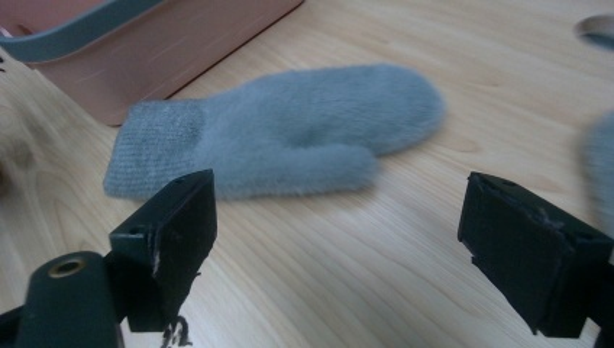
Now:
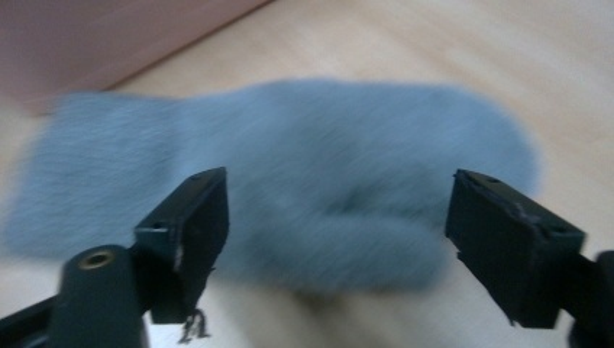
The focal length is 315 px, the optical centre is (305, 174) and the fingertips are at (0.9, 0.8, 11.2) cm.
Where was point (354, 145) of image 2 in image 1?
[307, 105]
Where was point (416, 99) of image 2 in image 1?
[350, 73]
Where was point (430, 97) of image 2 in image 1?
[364, 71]
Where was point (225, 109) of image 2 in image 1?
[231, 99]
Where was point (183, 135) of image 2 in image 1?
[203, 116]
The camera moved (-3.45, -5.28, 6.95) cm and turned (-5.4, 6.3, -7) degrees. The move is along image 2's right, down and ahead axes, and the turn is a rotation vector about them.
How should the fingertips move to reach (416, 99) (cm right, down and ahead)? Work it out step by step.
Match in image 1: (350, 73)
Lens distortion: small
With the camera's turn undone = (350, 73) rotated by (5.4, -6.3, 7) degrees = (330, 45)
Parallax in x = 330 - 416 = -86 px
Pixels from centre = 330 - 305 = 25 px
Depth = (focal length * move right - pixels from centre * move ahead) / parallax = (315 * (-3.45) - 25 * 6.95) / (-86) = (-1086.75 - 173.75) / (-86) = -1260.5 / (-86) = 14.7 cm
Right of the camera = (x - centre x) * depth / focal length = (416 - 305) * 14.7 / 315 = 5.2 cm
Down from the camera = (y - centre y) * depth / focal length = (99 - 174) * 14.7 / 315 = -3.5 cm
Offset = (right, down, depth) - fingertips = (5.2, -3.5, 14.7) - (0.9, 0.8, 11.2) = (4.3, -4.3, 3.5) cm
Between the fingers? no
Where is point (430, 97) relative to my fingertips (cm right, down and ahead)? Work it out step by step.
Match in image 1: (364, 71)
Lens distortion: small
With the camera's turn undone = (364, 71) rotated by (5.4, -6.3, 7) degrees = (344, 45)
Parallax in x = 344 - 430 = -86 px
Pixels from centre = 344 - 305 = 39 px
Depth = (focal length * move right - pixels from centre * move ahead) / parallax = (315 * (-3.45) - 39 * 6.95) / (-86) = (-1086.75 - 271.05) / (-86) = -1357.8 / (-86) = 15.8 cm
Right of the camera = (x - centre x) * depth / focal length = (430 - 305) * 15.8 / 315 = 6.3 cm
Down from the camera = (y - centre y) * depth / focal length = (97 - 174) * 15.8 / 315 = -3.9 cm
Offset = (right, down, depth) - fingertips = (6.3, -3.9, 15.8) - (0.9, 0.8, 11.2) = (5.4, -4.7, 4.6) cm
Between the fingers? no
